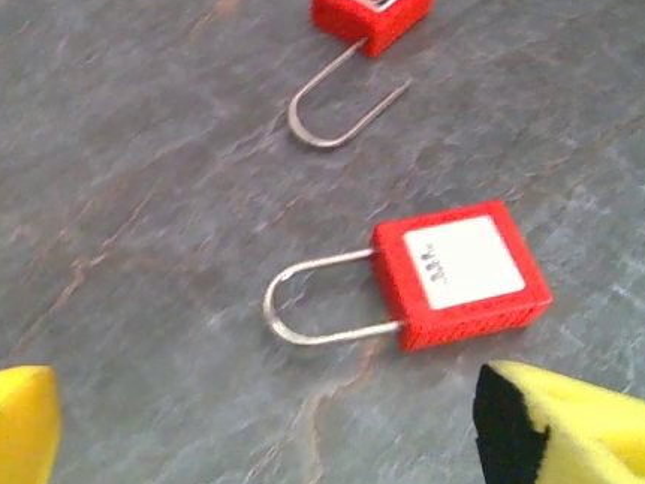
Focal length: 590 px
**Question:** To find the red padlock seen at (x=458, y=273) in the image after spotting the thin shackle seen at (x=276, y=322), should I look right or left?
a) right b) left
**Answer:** a

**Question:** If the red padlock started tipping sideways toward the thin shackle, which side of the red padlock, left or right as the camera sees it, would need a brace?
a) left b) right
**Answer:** a

